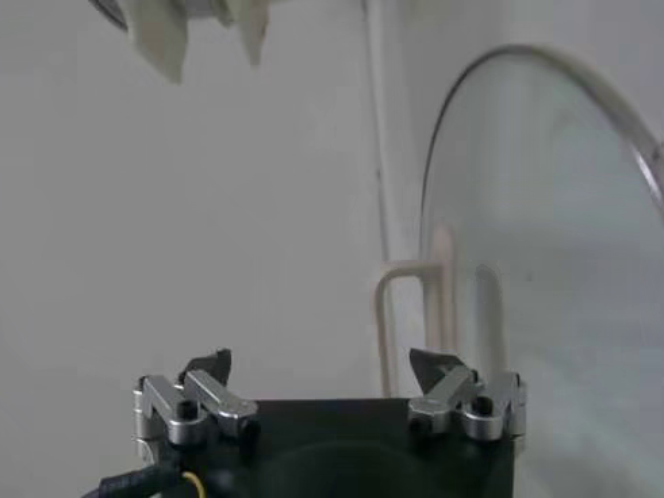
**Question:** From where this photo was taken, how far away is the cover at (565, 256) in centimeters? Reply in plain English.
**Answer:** The depth of the cover at (565, 256) is 18.9 centimetres.

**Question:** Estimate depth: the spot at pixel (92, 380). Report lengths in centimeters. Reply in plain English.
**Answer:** Along the camera's viewing axis, the spot at pixel (92, 380) is 58.1 centimetres out.

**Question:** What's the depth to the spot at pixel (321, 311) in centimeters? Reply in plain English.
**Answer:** The distance between the camera and the spot at pixel (321, 311) comes out to 59.5 centimetres.

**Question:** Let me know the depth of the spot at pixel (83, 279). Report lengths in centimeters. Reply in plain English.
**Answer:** Seen from the camera, the spot at pixel (83, 279) lies at a depth of 57.2 centimetres.

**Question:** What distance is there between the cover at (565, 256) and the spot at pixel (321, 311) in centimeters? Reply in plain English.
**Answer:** The Euclidean distance from the cover at (565, 256) to the spot at pixel (321, 311) measures 42.9 centimetres.

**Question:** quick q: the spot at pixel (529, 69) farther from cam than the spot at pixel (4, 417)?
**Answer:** no

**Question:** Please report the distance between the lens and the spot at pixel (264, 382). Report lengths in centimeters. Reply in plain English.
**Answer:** The spot at pixel (264, 382) appears at a camera distance of 59.6 centimetres.

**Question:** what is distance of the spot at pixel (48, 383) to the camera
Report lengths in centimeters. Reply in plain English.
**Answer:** In this image, the depth of the spot at pixel (48, 383) is roughly 57.7 centimetres.

